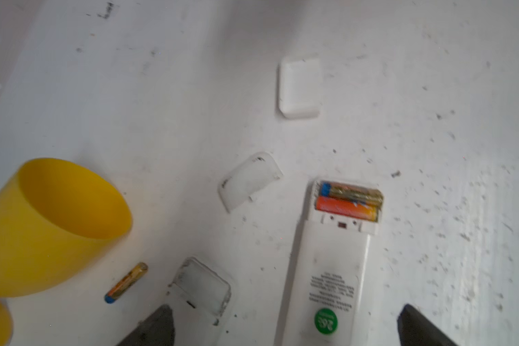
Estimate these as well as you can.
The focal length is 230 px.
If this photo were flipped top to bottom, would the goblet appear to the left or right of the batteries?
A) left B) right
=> A
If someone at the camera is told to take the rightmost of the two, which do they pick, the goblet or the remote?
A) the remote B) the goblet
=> A
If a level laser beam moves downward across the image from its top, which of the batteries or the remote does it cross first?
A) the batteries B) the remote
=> A
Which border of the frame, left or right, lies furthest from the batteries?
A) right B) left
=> B
